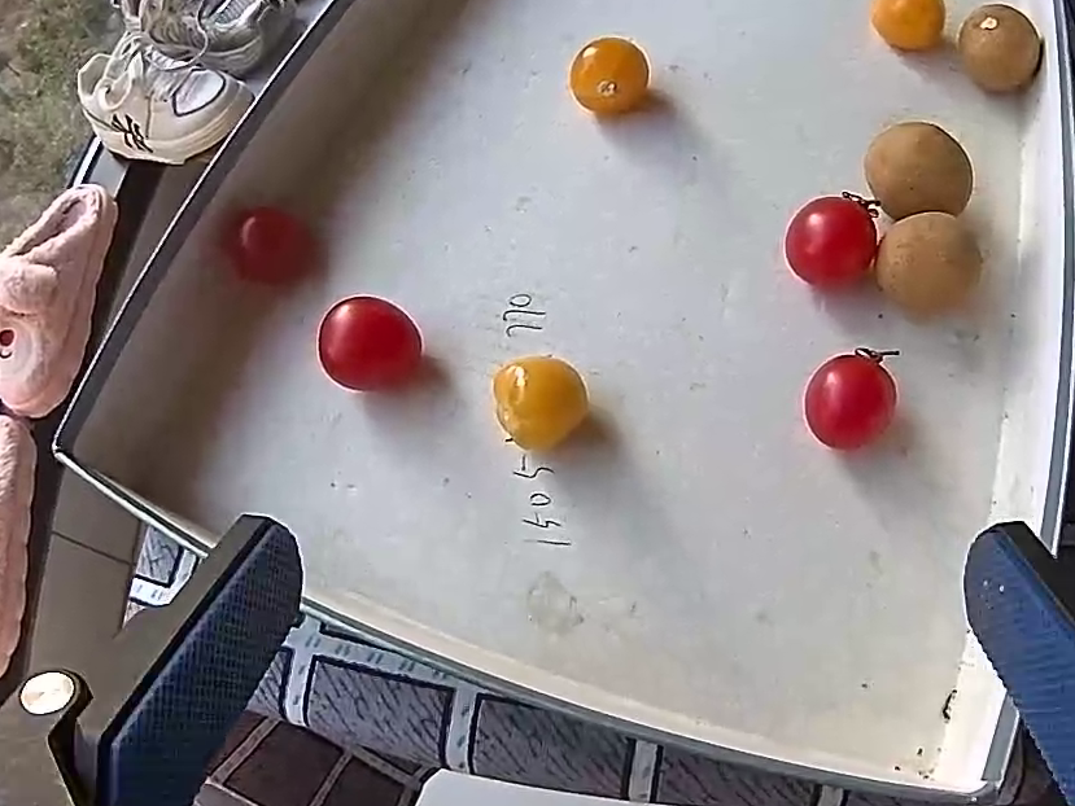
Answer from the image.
how wide the red tomato seen at x=371, y=346 is?
=> 25 millimetres.
What's the z-distance of the yellow cherry tomato seen at x=608, y=77 from the camera?
=> 215 millimetres.
Estimate how far from the lens the red tomato seen at x=371, y=346 is.
=> 176 millimetres.
Work out how far the white tray is from the camera's viewpoint.
=> 160 millimetres.
